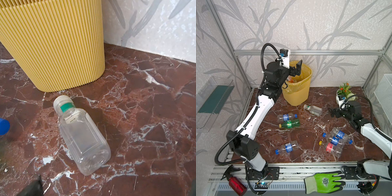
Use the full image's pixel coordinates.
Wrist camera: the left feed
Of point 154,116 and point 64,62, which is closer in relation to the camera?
point 154,116

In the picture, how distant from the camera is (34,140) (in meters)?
0.336

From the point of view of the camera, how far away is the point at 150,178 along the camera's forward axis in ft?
0.830

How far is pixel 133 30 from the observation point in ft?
1.509

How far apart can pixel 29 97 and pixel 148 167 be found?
1.062ft

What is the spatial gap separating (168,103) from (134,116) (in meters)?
0.087

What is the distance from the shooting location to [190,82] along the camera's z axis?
0.359 meters

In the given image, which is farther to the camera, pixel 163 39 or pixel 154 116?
pixel 163 39

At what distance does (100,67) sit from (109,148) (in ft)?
0.678

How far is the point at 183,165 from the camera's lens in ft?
0.835

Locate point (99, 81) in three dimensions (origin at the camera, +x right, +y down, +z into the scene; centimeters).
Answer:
(0.6, -3.9, 40.7)

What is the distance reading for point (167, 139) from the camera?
0.287m

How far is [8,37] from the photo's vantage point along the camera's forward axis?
0.285 metres

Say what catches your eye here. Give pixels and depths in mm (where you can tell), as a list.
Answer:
- yellow ribbed bin (44, 23): 269 mm
- clear square bottle (82, 137)

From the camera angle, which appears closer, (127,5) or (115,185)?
(115,185)

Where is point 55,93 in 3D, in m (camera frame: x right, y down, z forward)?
(-0.106, -0.009, 0.405)

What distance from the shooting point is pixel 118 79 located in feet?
1.320

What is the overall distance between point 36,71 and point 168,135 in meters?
0.305
